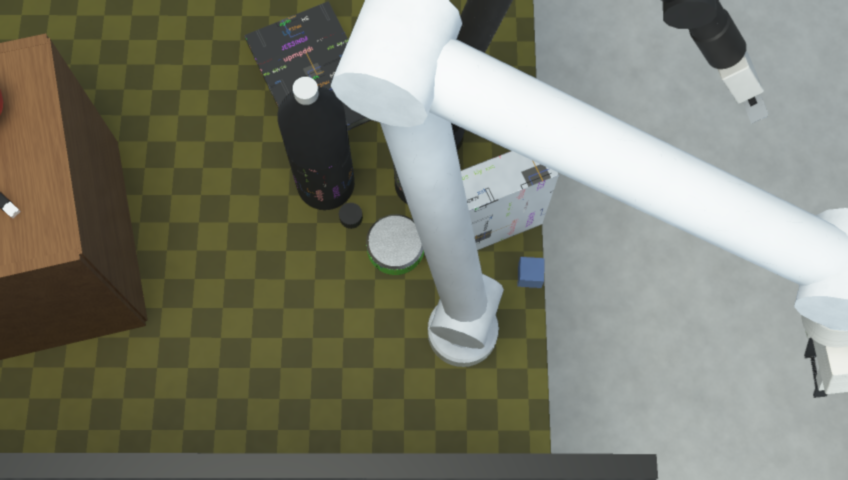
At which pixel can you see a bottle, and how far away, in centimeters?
(317, 144), 133.4 centimeters

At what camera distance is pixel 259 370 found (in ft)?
4.84

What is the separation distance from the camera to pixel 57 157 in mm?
1241

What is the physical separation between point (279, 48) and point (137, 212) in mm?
335

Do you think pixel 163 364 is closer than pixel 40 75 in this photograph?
No

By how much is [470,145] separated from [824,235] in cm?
79.3

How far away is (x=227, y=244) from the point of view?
5.042 ft

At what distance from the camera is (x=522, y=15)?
1666mm

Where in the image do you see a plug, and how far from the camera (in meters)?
(8, 206), 1.207 meters

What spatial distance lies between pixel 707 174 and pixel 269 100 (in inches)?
36.58

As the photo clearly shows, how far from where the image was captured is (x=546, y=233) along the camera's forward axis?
2.24 metres

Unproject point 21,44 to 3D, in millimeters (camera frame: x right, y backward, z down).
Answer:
(-499, -1289, -242)

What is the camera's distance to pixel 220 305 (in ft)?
4.94

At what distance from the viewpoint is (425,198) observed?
0.96 m

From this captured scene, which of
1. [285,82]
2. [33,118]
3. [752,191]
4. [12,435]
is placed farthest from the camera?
[285,82]

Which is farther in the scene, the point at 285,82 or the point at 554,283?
the point at 554,283

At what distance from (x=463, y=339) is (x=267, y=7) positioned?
0.67 metres

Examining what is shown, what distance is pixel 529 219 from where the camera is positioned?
4.929ft

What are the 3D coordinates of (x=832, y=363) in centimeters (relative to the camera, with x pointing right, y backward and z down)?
(38.5, -97.8, 11.6)
